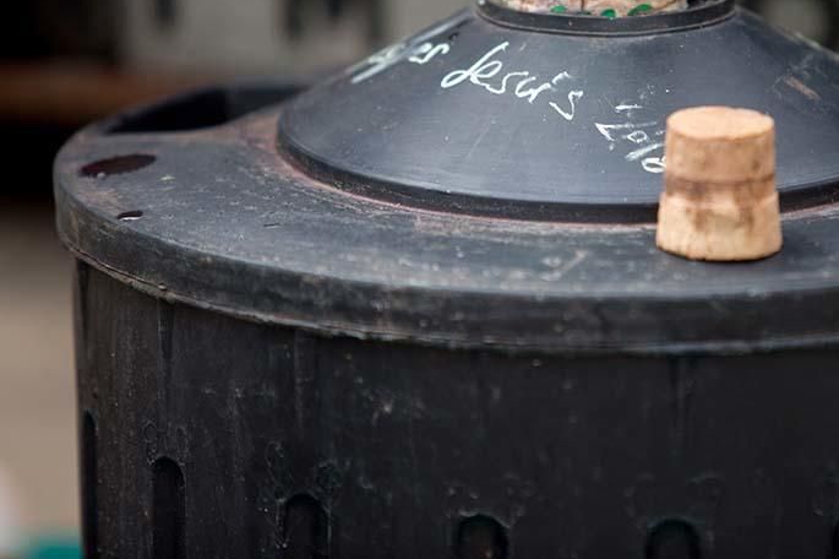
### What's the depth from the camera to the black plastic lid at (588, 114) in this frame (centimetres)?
roughly 76.0 centimetres

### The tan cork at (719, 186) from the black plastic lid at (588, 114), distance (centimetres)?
roughly 6.8 centimetres

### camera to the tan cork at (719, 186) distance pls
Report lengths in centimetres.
roughly 70.4 centimetres

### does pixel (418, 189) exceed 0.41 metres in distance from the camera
yes

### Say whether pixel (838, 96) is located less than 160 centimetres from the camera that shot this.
yes

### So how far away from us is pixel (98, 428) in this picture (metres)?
roughly 0.782 metres

